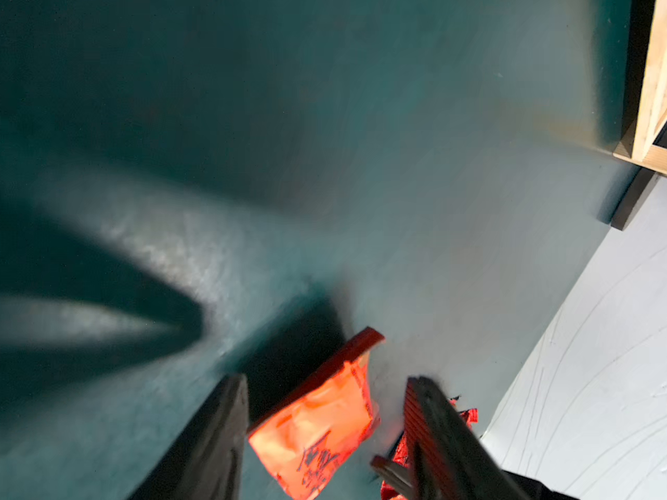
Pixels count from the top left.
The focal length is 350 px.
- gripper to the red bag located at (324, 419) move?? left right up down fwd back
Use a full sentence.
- In gripper coordinates, the offset from the fingertips to the red bag located at (324, 419) is 1 mm left, 39 mm down and 19 mm forward.
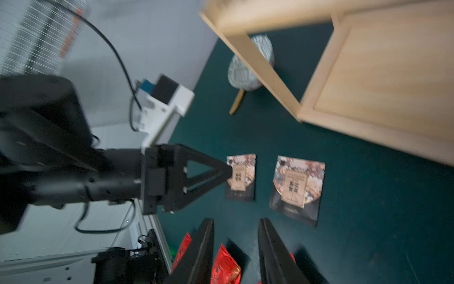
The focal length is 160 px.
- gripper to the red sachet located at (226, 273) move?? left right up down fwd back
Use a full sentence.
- In gripper coordinates, the offset from the fingertips to the red sachet located at (226, 273) is 11 mm left, 249 mm down and 95 mm forward.
